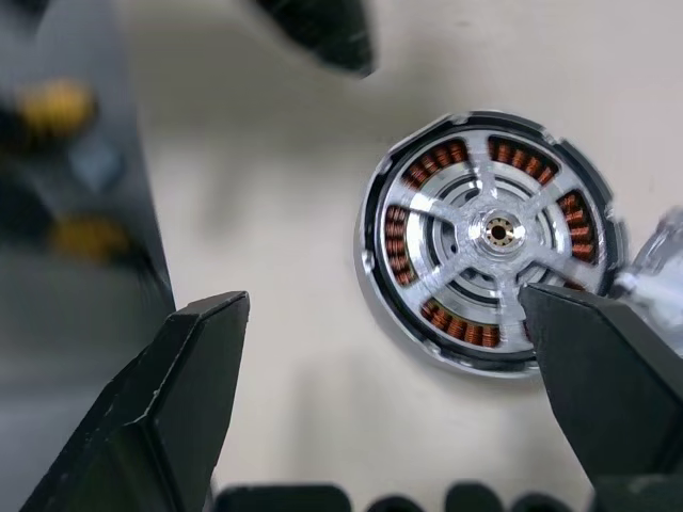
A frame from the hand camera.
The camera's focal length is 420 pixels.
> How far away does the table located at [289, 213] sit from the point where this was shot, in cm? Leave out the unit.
17.0
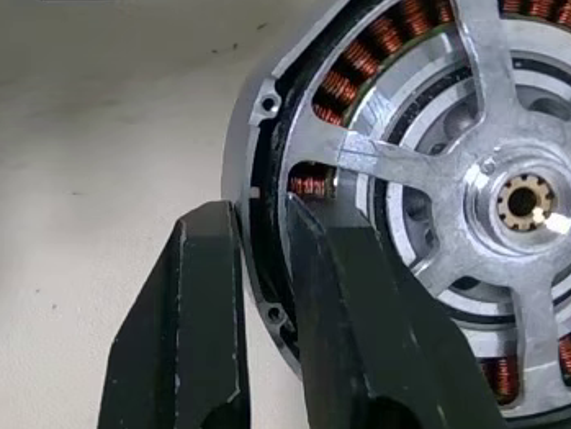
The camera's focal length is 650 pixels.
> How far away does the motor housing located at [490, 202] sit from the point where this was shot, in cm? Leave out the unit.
10.5
